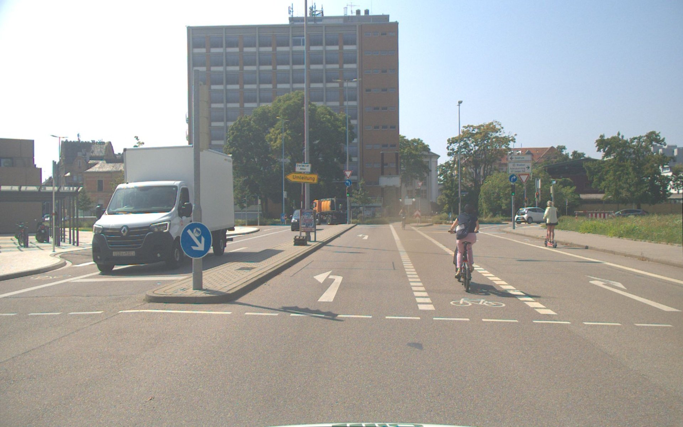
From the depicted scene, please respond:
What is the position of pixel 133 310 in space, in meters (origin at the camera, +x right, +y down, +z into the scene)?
(-3.19, 1.44, 8.60)

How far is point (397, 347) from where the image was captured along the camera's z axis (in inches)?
251

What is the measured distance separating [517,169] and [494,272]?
29.5 m

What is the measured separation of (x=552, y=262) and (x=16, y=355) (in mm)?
14767

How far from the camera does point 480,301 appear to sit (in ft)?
32.8

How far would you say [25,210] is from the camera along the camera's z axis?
41920 millimetres

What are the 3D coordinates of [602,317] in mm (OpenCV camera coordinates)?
(3730, 1501, 8380)

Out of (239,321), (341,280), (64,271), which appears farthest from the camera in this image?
(64,271)

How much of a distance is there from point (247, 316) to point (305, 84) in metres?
17.4

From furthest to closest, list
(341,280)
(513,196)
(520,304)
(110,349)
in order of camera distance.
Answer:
(513,196), (341,280), (520,304), (110,349)

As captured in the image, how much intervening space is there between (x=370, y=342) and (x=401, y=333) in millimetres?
556

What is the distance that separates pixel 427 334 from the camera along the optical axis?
712 cm

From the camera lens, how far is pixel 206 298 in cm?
938

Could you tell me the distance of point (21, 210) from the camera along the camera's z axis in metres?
41.8

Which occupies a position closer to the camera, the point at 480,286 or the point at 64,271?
the point at 480,286

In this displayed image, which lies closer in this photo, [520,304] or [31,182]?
[520,304]

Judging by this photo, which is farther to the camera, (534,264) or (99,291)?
(534,264)

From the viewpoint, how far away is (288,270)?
1394 centimetres

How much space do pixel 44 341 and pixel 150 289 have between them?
4.38m

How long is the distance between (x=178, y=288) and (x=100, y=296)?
1614 mm

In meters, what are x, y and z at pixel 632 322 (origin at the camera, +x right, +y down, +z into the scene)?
(4.03, 1.51, 8.10)

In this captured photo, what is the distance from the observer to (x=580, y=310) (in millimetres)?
8935

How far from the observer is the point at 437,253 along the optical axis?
19905mm
